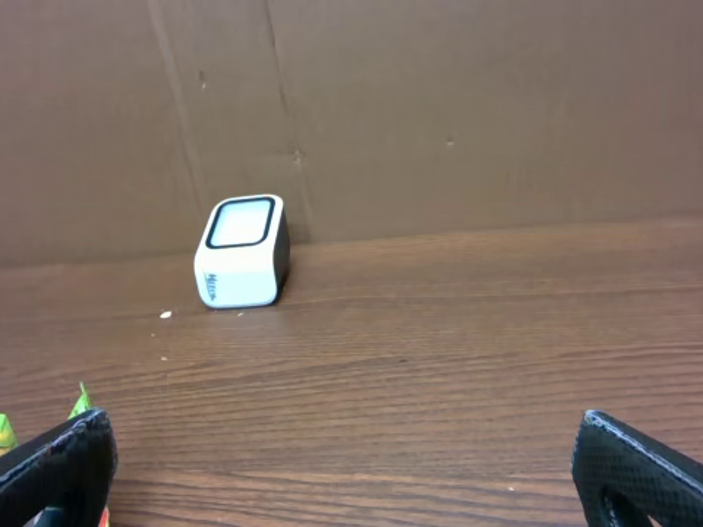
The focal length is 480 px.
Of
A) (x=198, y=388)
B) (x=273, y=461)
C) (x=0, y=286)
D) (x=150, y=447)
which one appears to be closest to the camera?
(x=273, y=461)

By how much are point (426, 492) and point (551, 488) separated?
72 mm

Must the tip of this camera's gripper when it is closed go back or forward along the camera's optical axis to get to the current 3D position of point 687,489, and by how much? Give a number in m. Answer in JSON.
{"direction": "back", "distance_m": 0.029}

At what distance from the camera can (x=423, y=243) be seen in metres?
0.600

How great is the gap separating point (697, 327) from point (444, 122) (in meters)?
0.329

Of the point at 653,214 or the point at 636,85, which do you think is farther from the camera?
the point at 653,214

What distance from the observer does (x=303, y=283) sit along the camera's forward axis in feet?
1.807

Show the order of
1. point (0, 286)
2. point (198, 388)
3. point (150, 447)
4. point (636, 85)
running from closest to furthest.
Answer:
point (150, 447)
point (198, 388)
point (636, 85)
point (0, 286)

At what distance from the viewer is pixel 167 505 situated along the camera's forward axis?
0.302m

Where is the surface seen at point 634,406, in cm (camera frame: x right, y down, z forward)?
(19.2, 9.7, 32.4)

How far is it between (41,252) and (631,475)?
2.753 ft

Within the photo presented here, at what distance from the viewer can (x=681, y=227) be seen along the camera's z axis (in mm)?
545

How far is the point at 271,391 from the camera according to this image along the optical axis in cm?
38.8

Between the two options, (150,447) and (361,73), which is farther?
(361,73)

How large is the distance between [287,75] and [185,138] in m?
0.162

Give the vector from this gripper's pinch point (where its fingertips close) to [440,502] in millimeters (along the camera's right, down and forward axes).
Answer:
(54, 106, 185)

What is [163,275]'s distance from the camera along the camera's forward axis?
0.624m

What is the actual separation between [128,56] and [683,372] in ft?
2.166

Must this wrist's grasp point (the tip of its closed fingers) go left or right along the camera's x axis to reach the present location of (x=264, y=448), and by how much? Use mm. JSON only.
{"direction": "left", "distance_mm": 59}

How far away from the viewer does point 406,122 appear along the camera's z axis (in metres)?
0.569

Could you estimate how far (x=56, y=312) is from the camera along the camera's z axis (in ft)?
1.870

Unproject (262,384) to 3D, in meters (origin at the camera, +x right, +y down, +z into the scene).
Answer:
(-0.074, 0.101, 0.397)

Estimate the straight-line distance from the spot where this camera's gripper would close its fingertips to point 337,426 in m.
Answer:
0.263

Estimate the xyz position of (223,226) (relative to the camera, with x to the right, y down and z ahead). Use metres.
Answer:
(-0.146, -0.042, 0.537)

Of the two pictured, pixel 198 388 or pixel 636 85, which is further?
pixel 636 85

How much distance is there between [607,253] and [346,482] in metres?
0.380

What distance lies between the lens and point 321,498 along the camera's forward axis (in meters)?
0.293
